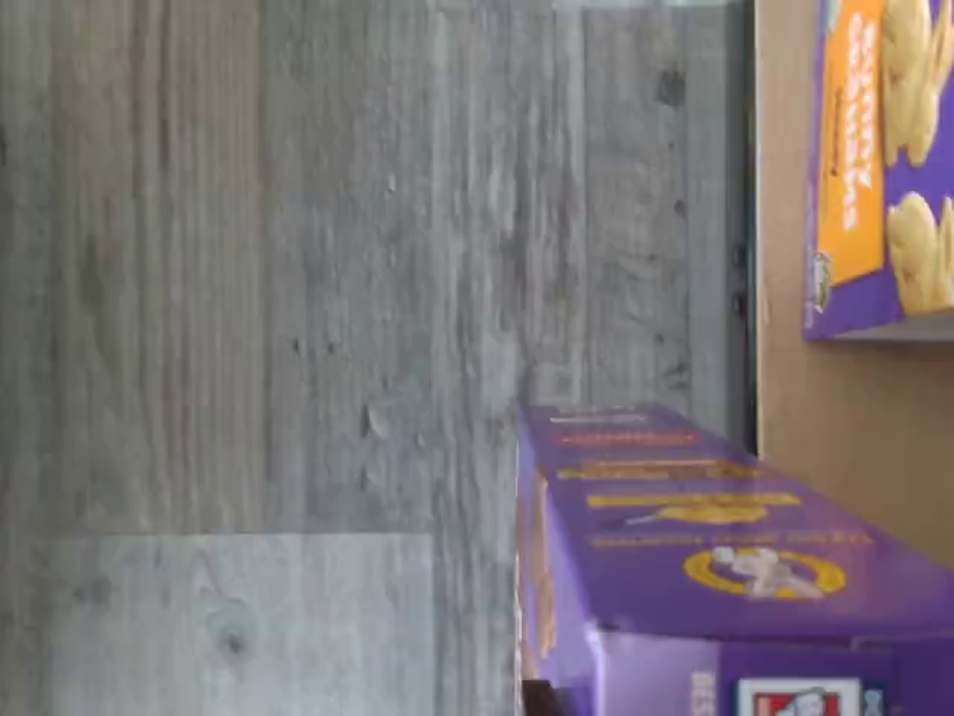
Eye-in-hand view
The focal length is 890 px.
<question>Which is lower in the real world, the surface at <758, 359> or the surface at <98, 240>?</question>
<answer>the surface at <98, 240></answer>
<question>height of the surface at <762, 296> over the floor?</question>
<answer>6.6 cm</answer>
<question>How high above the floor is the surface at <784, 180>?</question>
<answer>6.7 cm</answer>
